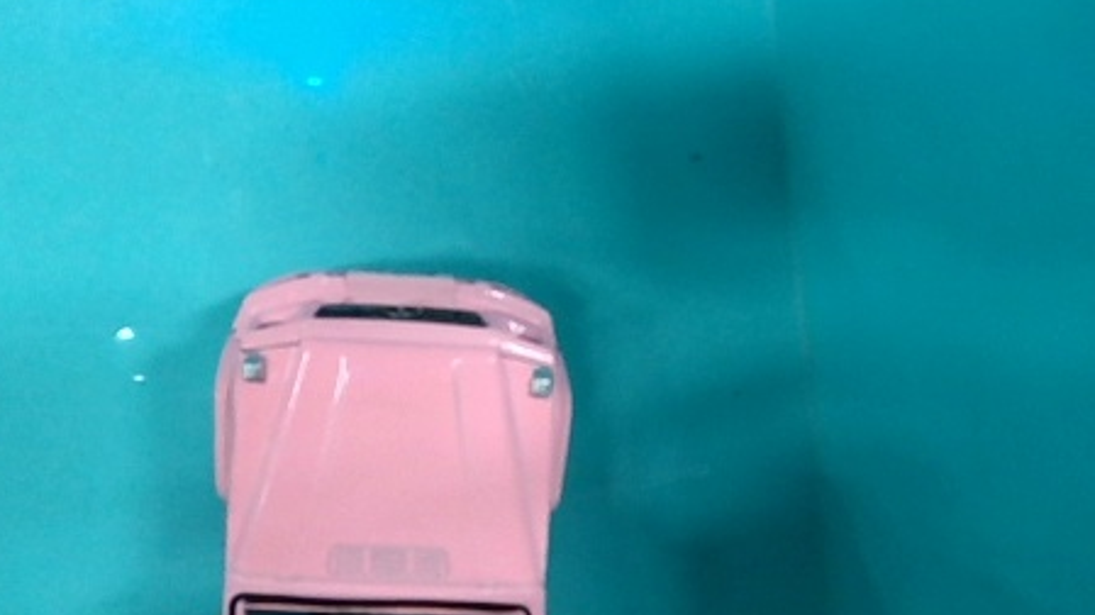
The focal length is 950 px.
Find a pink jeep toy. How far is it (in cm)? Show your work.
Location: (393, 406)
Opposite edges: (225, 495), (557, 495)
Span in the image = 557 - 225 = 332 px
Real span ≈ 4.7 cm
Depth = focal length · real span / span in the image = 950 · 4.7 / 332 = 13.4 cm
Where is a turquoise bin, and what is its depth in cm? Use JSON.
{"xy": [832, 137], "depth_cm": 13.7}
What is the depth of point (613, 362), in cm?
16.1
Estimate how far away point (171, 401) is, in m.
0.155
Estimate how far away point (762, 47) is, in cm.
14.4
